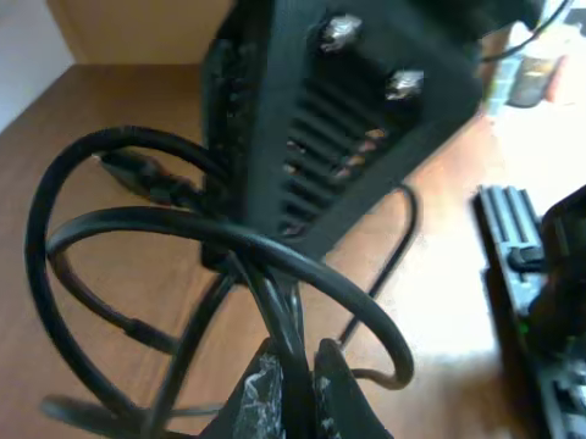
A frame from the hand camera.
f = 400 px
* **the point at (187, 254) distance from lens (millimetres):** 472
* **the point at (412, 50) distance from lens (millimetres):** 96
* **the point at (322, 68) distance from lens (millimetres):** 96
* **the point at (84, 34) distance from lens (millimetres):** 804
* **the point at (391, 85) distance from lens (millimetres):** 100
